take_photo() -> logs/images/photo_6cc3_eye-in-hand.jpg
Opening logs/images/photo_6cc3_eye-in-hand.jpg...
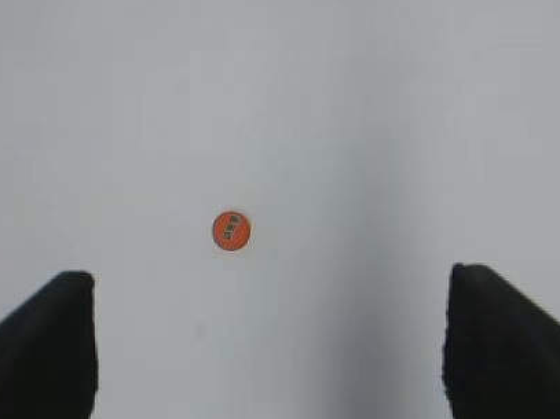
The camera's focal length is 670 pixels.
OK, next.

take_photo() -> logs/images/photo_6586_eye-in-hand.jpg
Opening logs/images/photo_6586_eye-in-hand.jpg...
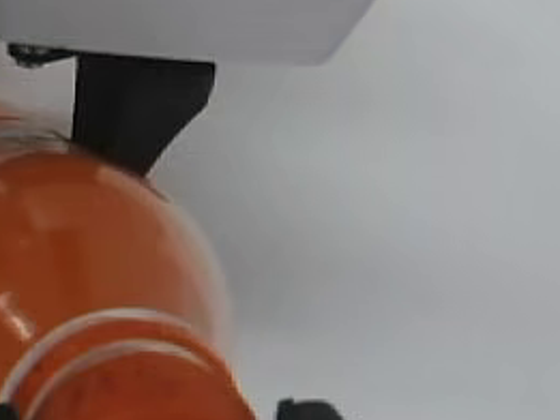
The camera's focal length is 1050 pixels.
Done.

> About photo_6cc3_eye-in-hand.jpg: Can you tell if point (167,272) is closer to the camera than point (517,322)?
No
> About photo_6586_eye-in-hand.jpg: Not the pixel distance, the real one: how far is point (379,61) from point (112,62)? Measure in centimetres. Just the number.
14.5
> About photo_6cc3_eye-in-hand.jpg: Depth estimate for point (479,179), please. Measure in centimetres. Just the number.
55.3
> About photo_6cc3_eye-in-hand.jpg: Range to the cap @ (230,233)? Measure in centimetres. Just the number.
53.0
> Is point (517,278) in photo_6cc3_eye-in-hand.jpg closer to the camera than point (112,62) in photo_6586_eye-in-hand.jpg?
No
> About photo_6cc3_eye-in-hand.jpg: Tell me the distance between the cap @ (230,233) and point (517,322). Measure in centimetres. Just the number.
43.8
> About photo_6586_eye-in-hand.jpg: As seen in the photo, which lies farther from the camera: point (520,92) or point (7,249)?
point (520,92)
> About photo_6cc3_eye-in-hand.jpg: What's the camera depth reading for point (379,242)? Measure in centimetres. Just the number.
53.4
